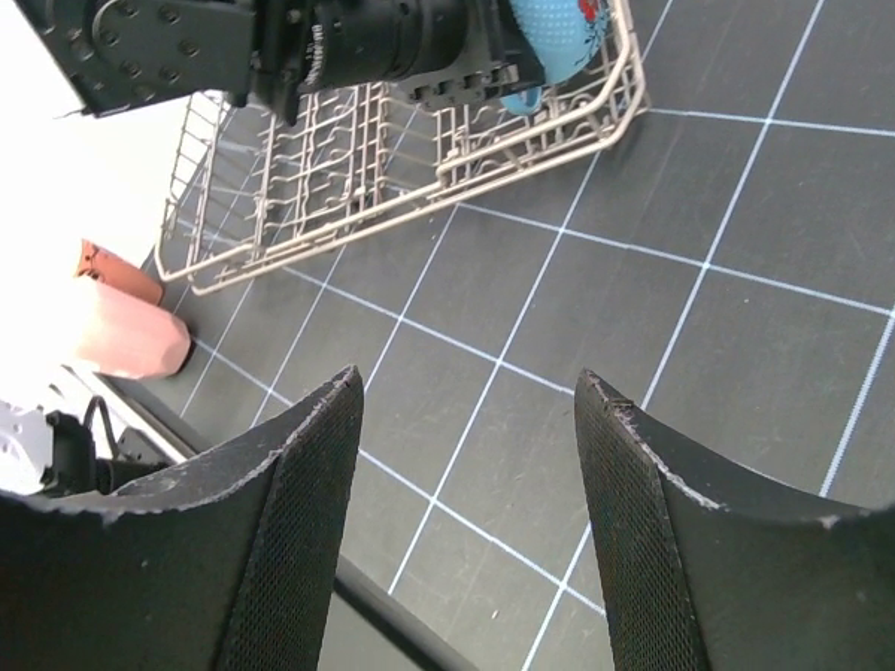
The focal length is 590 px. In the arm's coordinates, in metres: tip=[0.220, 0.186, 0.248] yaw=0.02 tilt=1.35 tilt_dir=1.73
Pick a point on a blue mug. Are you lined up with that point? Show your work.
Blue mug: at (560, 11)
Spot straight below the gripper: (678, 495)
Error right in the image ~ -0.012 m
Error up in the image ~ 0.291 m
Image right, in the arm's axes = (cos(yaw), sin(yaw)) = (cos(0.02), sin(0.02)) = (1.000, 0.020)
Image up, in the arm's axes = (-sin(yaw), cos(yaw)) = (-0.020, 1.000)
Move = error right * image right + error up * image up = -0.012 * (1.000, 0.020) + 0.291 * (-0.020, 1.000) = (-0.018, 0.291) m
New position = tip + move = (0.220, 0.186) + (-0.018, 0.291) = (0.202, 0.477) m
Distance to move = sqrt((-0.018)**2 + 0.291**2) = 0.292 m
Lined up (within 0.02 m)? 0.292 >= 0.02, so no
